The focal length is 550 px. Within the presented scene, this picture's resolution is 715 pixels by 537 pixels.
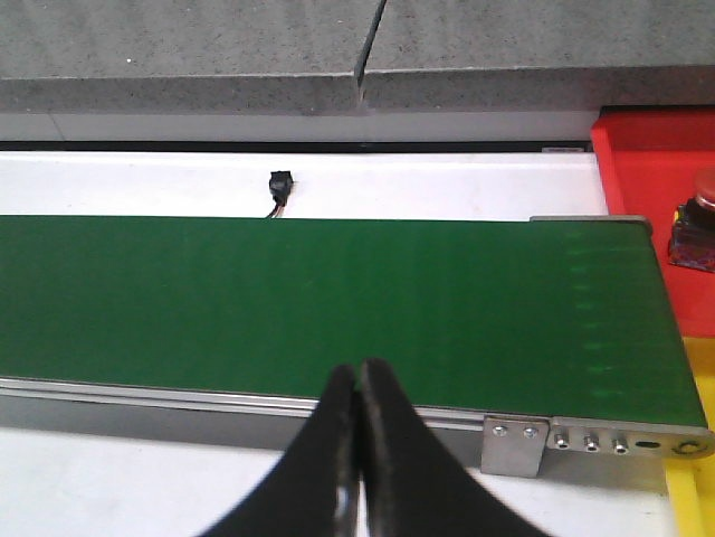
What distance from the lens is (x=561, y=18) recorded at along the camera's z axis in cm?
53.1

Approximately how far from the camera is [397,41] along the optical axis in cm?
53.8

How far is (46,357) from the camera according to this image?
1.165ft

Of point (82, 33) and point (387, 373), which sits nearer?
point (387, 373)

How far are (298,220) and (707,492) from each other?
308 millimetres

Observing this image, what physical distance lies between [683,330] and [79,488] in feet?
1.334

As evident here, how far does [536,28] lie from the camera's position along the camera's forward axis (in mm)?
524

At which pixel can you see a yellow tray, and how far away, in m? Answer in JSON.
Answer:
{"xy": [693, 492], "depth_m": 0.291}

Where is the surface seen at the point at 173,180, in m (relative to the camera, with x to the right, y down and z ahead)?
(-0.192, -0.079, 0.587)

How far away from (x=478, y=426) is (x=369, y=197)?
28.0 centimetres

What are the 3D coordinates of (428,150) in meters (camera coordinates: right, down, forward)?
(0.077, -0.109, 0.572)

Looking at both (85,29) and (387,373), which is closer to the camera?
(387,373)

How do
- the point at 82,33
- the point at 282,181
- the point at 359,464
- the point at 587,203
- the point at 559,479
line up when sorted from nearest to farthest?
the point at 359,464
the point at 559,479
the point at 587,203
the point at 282,181
the point at 82,33

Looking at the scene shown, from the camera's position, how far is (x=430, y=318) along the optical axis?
33.9 cm

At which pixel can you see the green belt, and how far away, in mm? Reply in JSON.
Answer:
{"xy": [314, 303], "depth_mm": 358}

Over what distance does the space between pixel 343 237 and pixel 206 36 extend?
334 millimetres

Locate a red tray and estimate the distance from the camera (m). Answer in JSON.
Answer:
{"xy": [648, 168], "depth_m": 0.510}

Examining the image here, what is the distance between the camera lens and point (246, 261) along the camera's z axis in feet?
1.284

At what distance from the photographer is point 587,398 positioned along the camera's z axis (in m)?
0.293

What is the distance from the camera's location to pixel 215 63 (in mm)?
549
